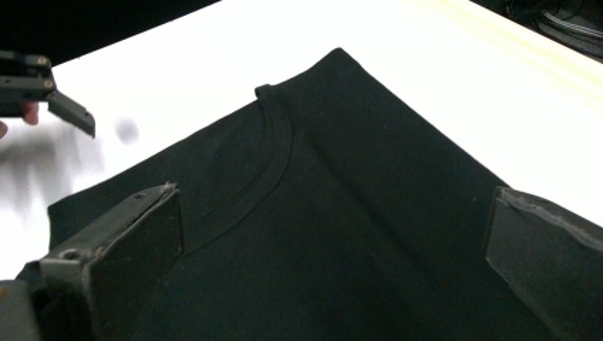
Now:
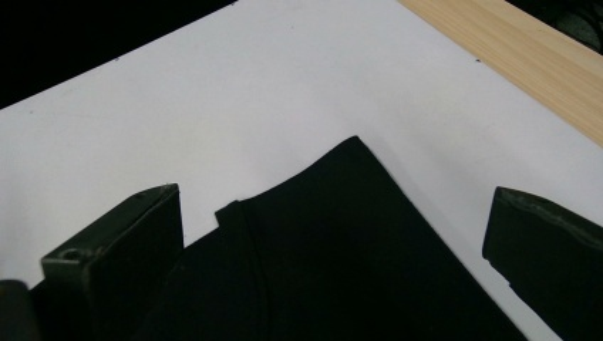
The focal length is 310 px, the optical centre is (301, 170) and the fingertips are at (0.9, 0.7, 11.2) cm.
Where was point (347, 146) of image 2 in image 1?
[334, 54]
